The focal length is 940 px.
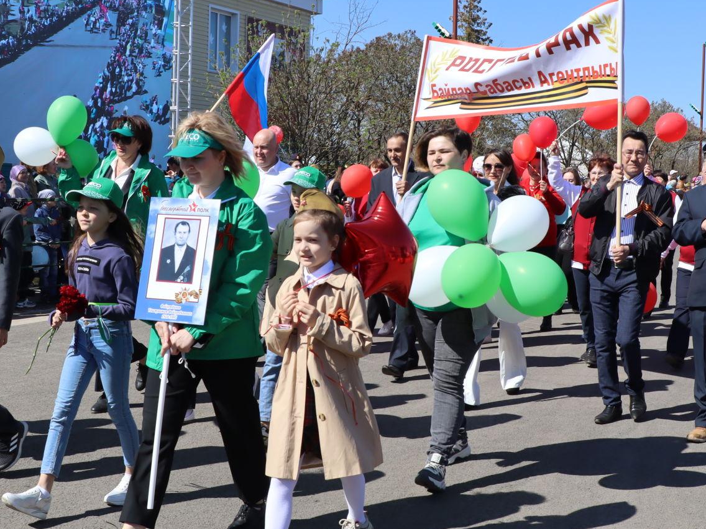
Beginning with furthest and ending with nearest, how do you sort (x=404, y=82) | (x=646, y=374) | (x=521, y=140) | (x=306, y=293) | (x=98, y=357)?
(x=404, y=82) > (x=521, y=140) > (x=646, y=374) > (x=98, y=357) > (x=306, y=293)

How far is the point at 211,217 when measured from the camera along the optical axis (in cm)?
405

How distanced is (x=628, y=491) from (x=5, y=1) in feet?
58.1

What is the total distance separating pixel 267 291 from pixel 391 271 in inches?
26.9

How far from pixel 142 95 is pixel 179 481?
18417 mm

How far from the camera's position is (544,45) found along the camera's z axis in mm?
6859

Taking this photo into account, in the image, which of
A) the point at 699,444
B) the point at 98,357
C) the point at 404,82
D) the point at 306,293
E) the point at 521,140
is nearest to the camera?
the point at 306,293

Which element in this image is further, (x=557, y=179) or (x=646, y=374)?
(x=557, y=179)

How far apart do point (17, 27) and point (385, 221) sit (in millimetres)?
17349

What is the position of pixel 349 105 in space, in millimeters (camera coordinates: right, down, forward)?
(-71, -3567, 21063)

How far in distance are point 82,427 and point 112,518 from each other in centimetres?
191

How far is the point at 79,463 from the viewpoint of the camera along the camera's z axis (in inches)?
224

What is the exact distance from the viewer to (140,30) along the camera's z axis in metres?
22.4

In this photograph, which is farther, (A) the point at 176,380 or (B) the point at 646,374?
(B) the point at 646,374

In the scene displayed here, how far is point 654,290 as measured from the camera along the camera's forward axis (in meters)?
7.24

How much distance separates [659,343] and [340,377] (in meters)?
7.25

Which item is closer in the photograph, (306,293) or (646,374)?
(306,293)

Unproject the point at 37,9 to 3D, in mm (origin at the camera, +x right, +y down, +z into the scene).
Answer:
(-6606, -5366, 19985)

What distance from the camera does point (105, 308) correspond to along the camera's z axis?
4749mm

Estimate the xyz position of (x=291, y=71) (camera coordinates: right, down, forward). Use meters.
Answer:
(-1.31, -4.16, 20.28)

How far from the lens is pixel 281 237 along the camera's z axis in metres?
5.79

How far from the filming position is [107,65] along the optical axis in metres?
21.8

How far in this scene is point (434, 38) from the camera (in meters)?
7.50
